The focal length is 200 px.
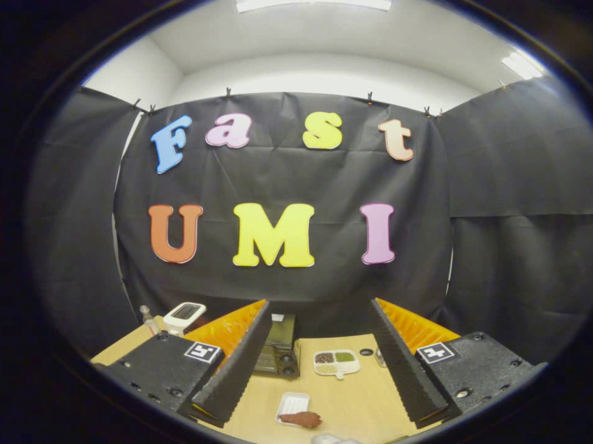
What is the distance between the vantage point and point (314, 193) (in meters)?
0.849

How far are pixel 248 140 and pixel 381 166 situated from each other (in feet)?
2.102

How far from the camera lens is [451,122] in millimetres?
692

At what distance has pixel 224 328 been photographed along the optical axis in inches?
3.83

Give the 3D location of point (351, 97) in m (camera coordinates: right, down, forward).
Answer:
(0.271, -0.791, 0.852)

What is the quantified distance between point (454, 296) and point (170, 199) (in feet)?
4.938

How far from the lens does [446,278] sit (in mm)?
748

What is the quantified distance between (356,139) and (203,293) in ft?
3.602

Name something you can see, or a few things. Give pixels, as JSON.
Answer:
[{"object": "desk", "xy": [355, 394]}]

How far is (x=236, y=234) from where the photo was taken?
2.736ft

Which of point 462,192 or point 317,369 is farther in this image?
point 462,192

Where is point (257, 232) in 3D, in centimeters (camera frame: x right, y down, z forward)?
(-16.5, 5.2, 83.7)

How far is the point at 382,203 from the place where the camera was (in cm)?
81.0

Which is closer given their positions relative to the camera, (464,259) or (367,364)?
(367,364)

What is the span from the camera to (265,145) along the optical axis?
85.7 centimetres

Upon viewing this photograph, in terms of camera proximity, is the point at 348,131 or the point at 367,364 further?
the point at 348,131

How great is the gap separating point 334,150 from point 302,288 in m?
0.722

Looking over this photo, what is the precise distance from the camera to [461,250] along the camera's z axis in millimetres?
697
